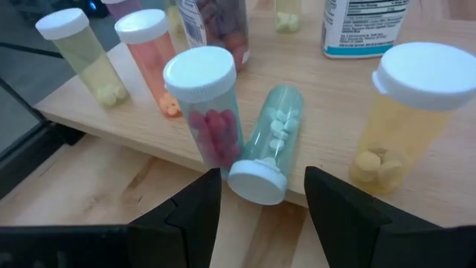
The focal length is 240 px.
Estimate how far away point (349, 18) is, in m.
0.157
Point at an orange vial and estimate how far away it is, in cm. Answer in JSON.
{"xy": [141, 28], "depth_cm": 11.6}
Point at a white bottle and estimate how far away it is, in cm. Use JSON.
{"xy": [362, 21], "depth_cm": 15.8}
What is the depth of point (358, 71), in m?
0.170
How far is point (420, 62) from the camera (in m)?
0.073
